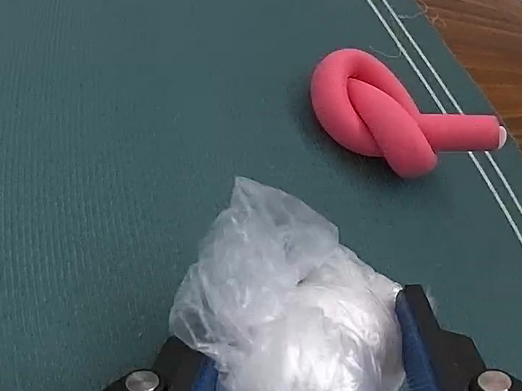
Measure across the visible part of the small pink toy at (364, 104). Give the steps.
Real span ≈ 6.1 cm
Edge pixels: (312, 78), (456, 150)
Span in pixels = √((456 - 312)² + (150 - 78)²) = 161 px
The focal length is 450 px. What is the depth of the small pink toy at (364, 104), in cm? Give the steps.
Distance from the camera = focal length × real span / span in pixels = 450 × 6.1 / 161 = 17.0 cm
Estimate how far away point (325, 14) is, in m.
0.23
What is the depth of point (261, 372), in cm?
8.7
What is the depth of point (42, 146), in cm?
12.1
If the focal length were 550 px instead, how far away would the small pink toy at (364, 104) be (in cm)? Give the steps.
Distance from the camera = focal length × real span / span in pixels = 550 × 6.1 / 161 = 20.8 cm
